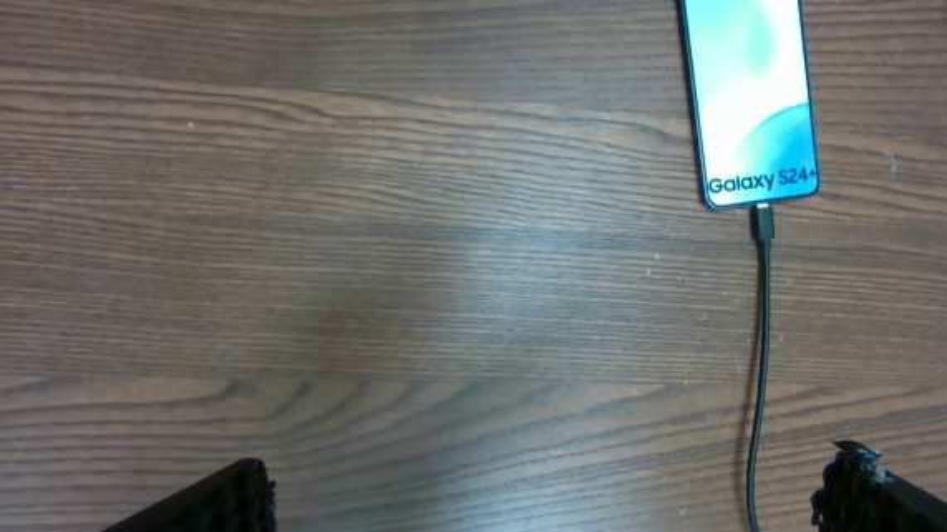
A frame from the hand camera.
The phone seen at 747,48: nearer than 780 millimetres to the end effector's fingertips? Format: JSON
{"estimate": true}

